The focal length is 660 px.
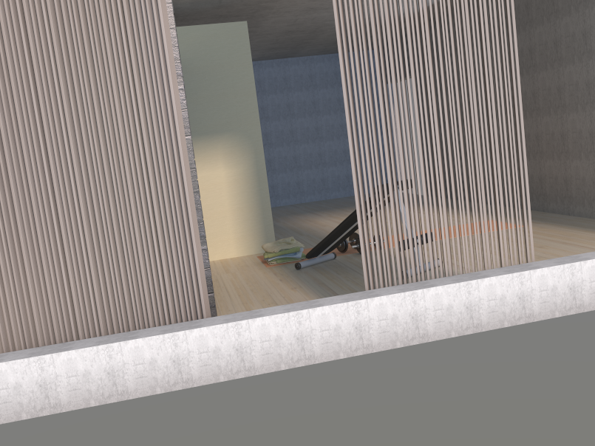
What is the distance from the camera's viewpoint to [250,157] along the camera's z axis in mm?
7174

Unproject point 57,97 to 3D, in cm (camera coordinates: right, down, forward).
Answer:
(-124, -65, 341)

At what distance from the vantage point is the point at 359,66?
373cm

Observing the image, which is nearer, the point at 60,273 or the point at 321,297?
the point at 60,273

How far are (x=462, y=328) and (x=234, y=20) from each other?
18.7ft

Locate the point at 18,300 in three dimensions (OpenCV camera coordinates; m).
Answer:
(-1.47, 0.41, 3.48)

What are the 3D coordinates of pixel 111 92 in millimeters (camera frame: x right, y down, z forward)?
(-976, -687, 3466)

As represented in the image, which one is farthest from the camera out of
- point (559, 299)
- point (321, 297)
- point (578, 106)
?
point (578, 106)

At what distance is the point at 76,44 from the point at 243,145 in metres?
3.79

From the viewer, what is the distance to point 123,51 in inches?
136

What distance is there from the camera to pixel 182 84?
4020 millimetres

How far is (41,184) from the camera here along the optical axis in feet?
11.3

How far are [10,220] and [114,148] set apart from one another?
0.64 meters

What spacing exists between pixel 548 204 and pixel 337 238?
3.10 m

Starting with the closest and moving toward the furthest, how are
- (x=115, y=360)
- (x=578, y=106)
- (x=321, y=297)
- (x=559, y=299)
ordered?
(x=115, y=360) < (x=559, y=299) < (x=321, y=297) < (x=578, y=106)

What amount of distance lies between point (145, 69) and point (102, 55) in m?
0.23

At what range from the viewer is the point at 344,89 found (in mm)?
3700

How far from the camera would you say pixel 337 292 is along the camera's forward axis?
4979 mm

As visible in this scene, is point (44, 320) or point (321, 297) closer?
point (44, 320)

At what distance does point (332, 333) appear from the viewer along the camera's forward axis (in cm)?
361

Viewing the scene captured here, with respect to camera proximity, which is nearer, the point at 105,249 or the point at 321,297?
the point at 105,249

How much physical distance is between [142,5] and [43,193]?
1.11 m

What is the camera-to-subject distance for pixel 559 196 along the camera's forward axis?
7350 millimetres
